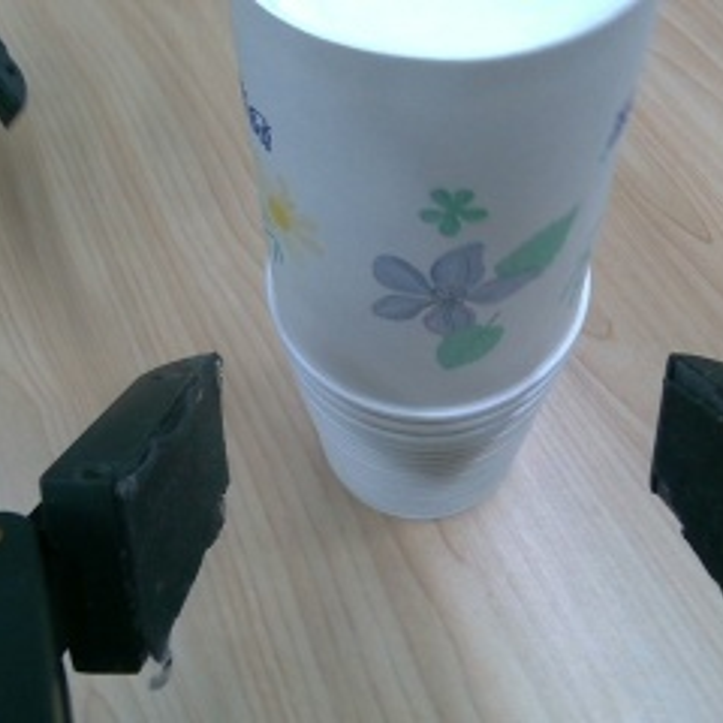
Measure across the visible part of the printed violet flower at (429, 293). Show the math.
Actual size ≈ 2.7 cm
Endpoints: (373, 302), (531, 278)
Size in the image = √((531 − 373)² + (302 − 278)²) = 160 px
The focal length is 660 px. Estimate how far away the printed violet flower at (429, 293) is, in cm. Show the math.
Depth = focal length × actual size / size in the image = 660 × 2.7 / 160 = 11.1 cm
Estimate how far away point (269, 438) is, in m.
0.245
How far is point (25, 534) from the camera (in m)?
0.065
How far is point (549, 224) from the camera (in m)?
0.100
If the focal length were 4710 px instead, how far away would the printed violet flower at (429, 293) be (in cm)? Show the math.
Depth = focal length × actual size / size in the image = 4710 × 2.7 / 160 = 79.5 cm
